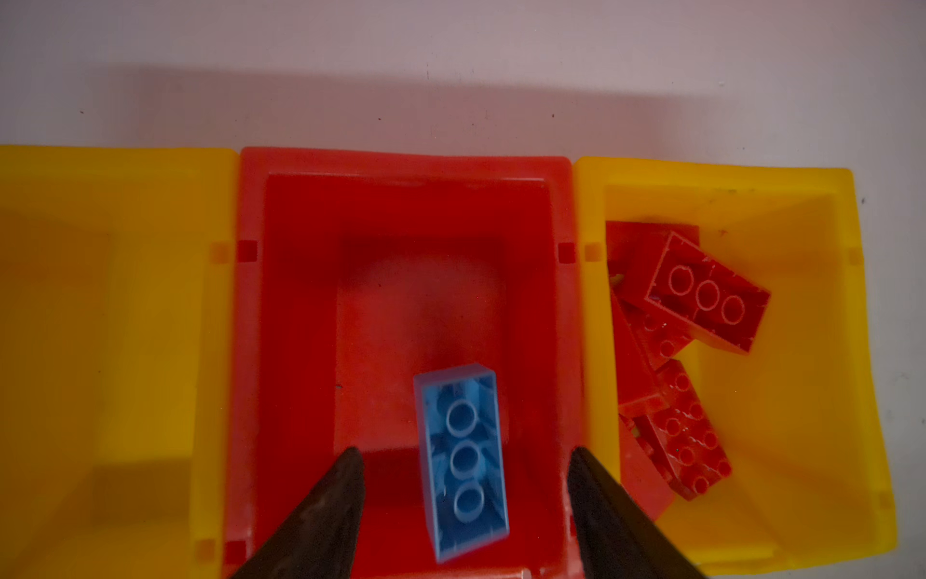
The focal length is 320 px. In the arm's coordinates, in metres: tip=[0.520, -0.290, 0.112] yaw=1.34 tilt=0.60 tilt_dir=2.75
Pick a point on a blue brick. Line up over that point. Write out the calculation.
Blue brick: pixel (463, 461)
Going straight down, the gripper lands at: (452, 431)
Error right in the picture ≈ 0.005 m
Error up in the picture ≈ -0.012 m
Picture right, in the arm's axes = (cos(yaw), sin(yaw)) = (cos(1.34), sin(1.34)) = (0.229, 0.973)
Picture up, in the arm's axes = (-sin(yaw), cos(yaw)) = (-0.973, 0.229)
Move = error right · picture right + error up · picture up = 0.005 · (0.229, 0.973) + (-0.012) · (-0.973, 0.229) = (0.013, 0.002) m
Goal = tip + move = (0.520, -0.290) + (0.013, 0.002) = (0.533, -0.288) m
Length of the move = √(0.013² + 0.002²) = 0.013 m
Lined up before the move (within 0.02 m)? 0.013 < 0.02, so yes
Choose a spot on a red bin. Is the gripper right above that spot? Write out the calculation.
Red bin: pixel (405, 160)
Going straight down, the gripper lands at: (452, 431)
Error right in the picture ≈ -0.019 m
Error up in the picture ≈ 0.096 m
Picture right, in the arm's axes = (cos(yaw), sin(yaw)) = (cos(1.34), sin(1.34)) = (0.229, 0.973)
Picture up, in the arm's axes = (-sin(yaw), cos(yaw)) = (-0.973, 0.229)
Move = error right · picture right + error up · picture up = -0.019 · (0.229, 0.973) + 0.096 · (-0.973, 0.229) = (-0.098, 0.003) m
Goal = tip + move = (0.520, -0.290) + (-0.098, 0.003) = (0.422, -0.287) m
Length of the move = √((-0.098)² + 0.003²) = 0.098 m
Lined up (within 0.02 m)? 0.098 ≥ 0.02, so no
